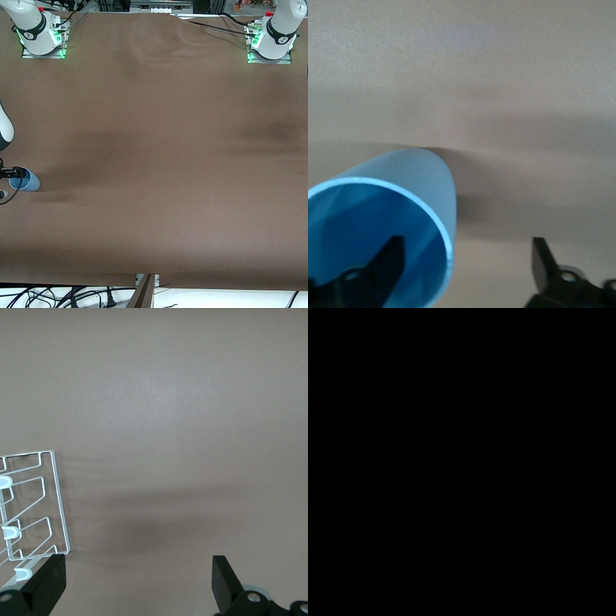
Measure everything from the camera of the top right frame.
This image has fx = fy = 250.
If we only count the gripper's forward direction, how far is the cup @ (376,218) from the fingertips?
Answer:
0.6in
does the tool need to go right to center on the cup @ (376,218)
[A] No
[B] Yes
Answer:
A
